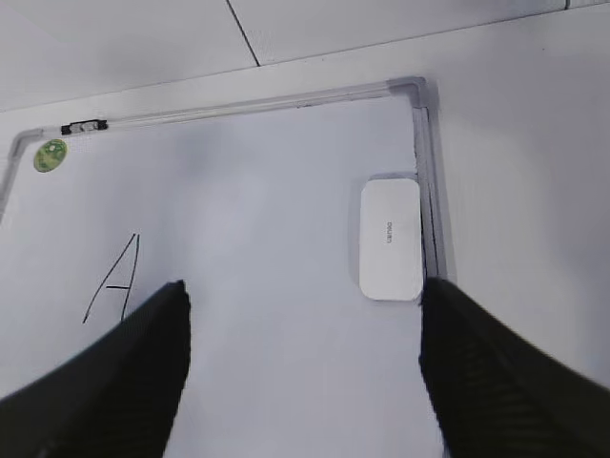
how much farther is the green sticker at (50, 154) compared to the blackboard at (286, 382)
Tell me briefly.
Around 8.6 inches deeper.
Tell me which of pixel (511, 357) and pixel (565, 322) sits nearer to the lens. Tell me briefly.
Looks like pixel (511, 357).
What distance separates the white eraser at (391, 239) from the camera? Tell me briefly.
The camera is 18.6 inches from the white eraser at (391, 239).
